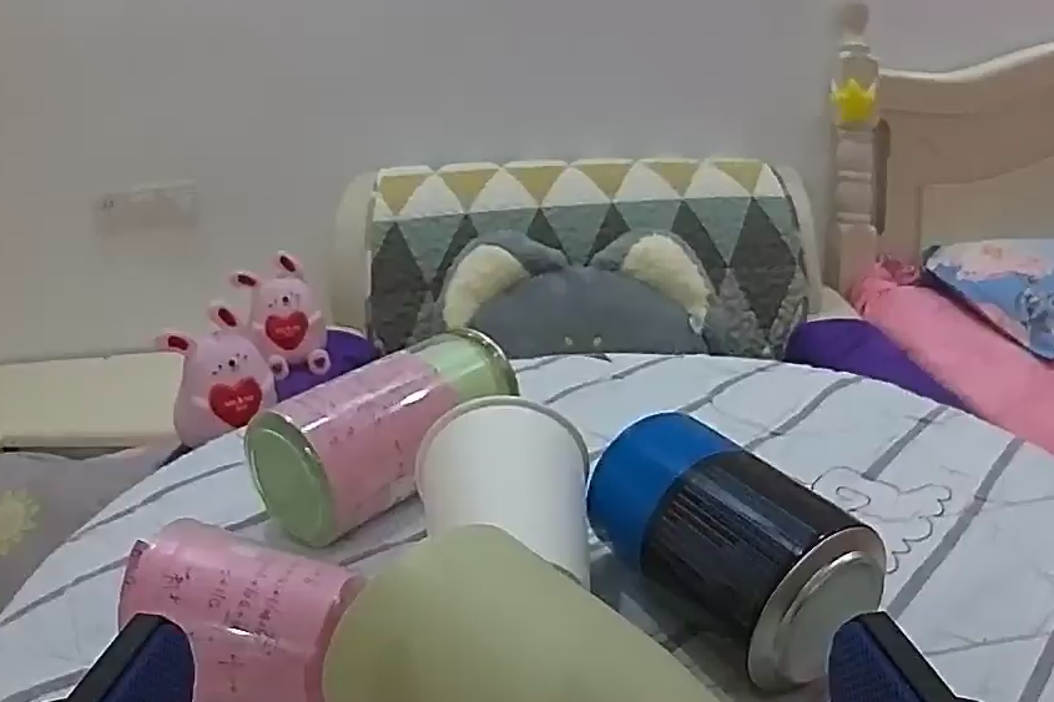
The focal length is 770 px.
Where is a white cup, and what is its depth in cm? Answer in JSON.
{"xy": [505, 463], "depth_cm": 28.1}
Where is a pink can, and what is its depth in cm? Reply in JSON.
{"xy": [256, 610], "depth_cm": 21.4}
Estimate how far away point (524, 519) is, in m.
0.258
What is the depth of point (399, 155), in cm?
126.8
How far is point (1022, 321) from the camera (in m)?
0.915
